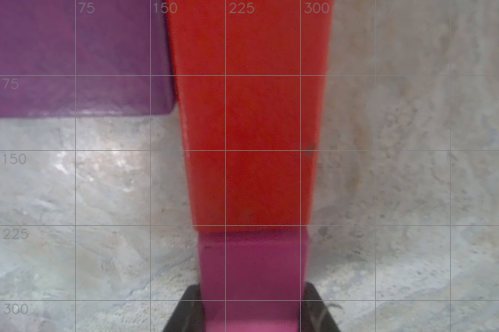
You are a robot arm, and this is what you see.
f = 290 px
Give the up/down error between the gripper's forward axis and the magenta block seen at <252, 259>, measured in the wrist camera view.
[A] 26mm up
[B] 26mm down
[A]
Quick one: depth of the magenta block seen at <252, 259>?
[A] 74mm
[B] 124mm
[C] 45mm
[A]
